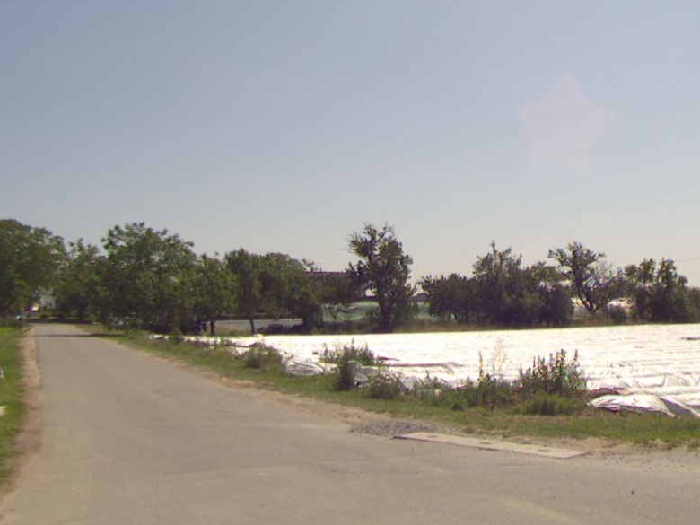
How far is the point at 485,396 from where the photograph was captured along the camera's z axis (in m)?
15.5

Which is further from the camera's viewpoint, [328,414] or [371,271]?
[371,271]

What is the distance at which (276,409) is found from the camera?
48.7 feet

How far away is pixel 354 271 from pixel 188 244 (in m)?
15.9

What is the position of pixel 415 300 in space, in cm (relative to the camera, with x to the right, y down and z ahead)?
(589, 325, 7959)

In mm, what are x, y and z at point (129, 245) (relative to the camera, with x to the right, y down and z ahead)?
(-16391, -1167, 68868)

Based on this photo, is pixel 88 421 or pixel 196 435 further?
pixel 88 421

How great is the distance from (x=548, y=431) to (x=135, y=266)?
198ft

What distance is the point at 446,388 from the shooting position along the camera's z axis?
58.5ft

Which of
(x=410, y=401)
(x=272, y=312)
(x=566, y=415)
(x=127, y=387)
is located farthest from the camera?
(x=272, y=312)

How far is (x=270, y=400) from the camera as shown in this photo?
53.8 feet

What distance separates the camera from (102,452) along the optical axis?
10.5 m

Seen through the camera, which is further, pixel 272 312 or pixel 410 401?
pixel 272 312

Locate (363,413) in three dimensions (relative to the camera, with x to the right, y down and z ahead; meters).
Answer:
(0.25, 2.36, 14.44)

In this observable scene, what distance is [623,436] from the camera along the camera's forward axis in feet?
35.7

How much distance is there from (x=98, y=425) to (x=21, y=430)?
1.00 m

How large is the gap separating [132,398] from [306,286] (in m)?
59.6

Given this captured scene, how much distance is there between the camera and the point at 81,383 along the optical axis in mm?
20974

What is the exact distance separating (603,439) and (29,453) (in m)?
6.87

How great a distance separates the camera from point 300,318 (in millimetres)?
77441

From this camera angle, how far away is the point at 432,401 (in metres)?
15.6

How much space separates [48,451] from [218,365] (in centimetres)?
1591

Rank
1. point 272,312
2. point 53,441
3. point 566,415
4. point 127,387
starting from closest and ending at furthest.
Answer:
point 53,441, point 566,415, point 127,387, point 272,312
